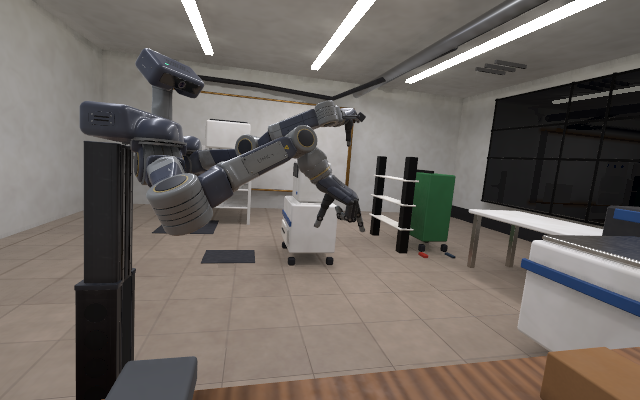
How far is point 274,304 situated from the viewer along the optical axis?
3.042m

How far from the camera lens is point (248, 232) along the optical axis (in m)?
5.728

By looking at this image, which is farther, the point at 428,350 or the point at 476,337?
the point at 476,337

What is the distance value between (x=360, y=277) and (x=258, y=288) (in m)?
1.313

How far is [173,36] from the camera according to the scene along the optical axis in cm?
592.5

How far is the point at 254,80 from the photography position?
791.5 cm

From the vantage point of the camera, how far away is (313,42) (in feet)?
18.729

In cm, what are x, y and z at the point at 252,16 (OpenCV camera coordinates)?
(-106.2, -288.8, 481.0)

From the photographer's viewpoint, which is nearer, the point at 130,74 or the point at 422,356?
the point at 422,356

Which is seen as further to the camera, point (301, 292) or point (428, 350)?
point (301, 292)

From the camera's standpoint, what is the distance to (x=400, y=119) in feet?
29.424

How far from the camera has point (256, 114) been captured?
7878 mm

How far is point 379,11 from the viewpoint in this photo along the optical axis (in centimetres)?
435.6

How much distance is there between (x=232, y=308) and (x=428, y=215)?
359.2cm

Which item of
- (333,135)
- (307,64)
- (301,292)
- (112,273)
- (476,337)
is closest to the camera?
(112,273)

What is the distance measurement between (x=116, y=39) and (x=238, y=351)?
7.021 m

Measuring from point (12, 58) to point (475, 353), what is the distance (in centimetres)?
692.1

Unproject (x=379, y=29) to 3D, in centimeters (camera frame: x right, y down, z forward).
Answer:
(96.3, -275.9, 494.5)

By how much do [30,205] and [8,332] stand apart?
364.6 centimetres

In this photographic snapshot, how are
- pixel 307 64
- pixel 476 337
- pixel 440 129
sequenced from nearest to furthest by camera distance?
pixel 476 337
pixel 307 64
pixel 440 129

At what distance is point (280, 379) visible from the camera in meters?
2.029

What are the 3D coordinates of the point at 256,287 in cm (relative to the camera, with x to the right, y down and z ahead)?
(-70.6, 97.3, 339.8)

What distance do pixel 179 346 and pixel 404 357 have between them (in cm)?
171.0
